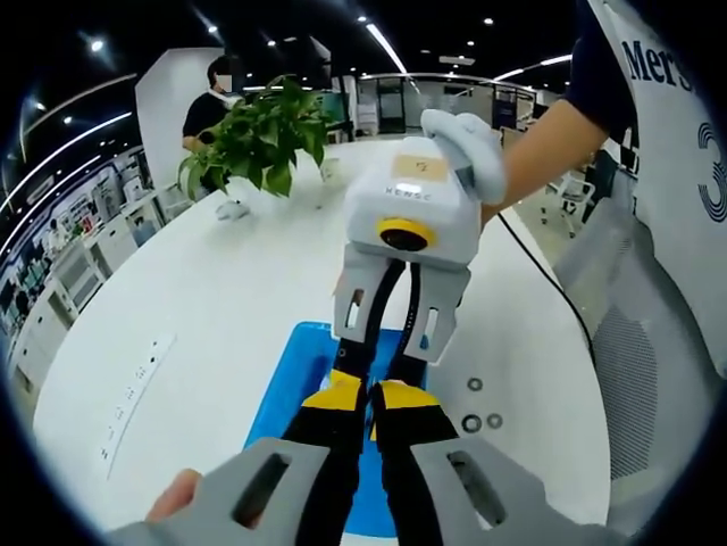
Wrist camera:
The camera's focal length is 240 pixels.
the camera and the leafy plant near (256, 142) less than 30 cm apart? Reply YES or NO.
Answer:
NO.
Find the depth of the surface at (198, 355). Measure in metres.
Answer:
0.247
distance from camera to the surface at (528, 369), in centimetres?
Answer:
20.4
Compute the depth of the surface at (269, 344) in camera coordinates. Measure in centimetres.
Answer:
26.5
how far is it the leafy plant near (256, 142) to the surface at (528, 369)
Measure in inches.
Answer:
23.0
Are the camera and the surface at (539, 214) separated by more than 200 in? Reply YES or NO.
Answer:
NO.
